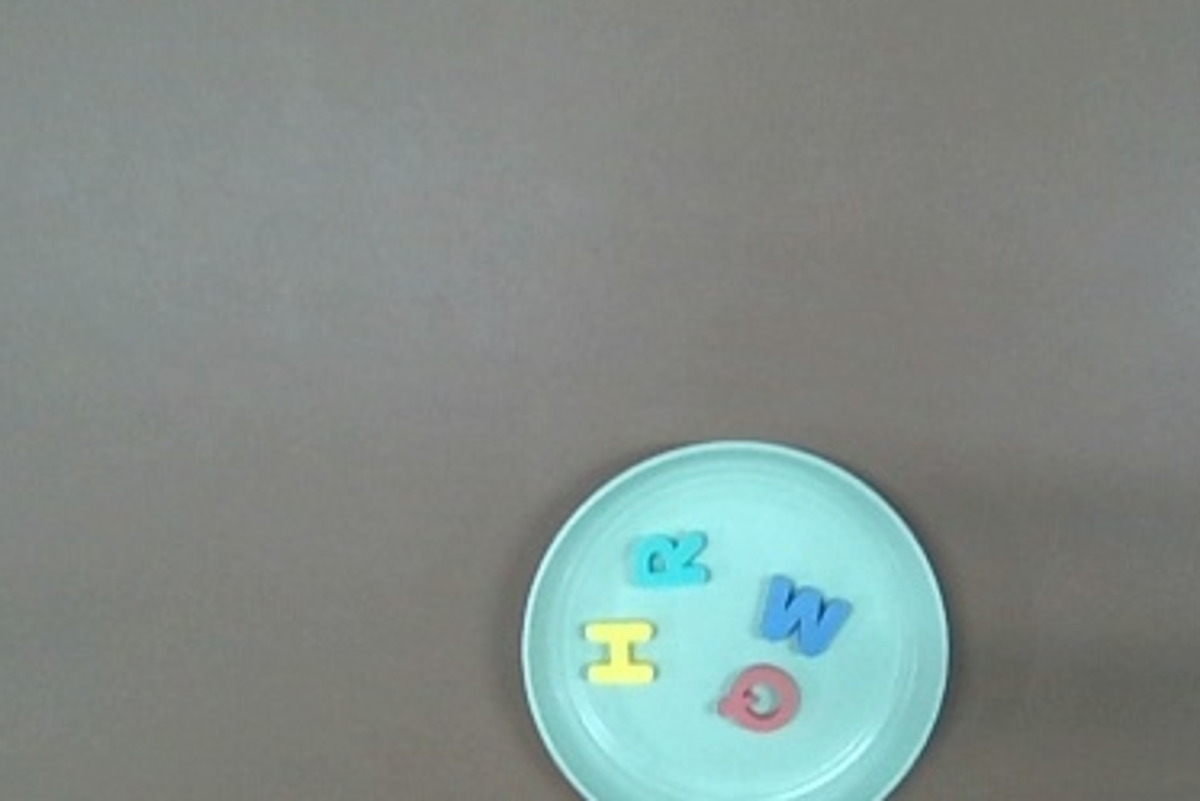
The mint green plate at (712, 767) — how wide is it in reality?
Answer: 19.9 centimetres.
In this picture, how far from the camera is the mint green plate at (712, 767)?
Answer: 61.2 centimetres.
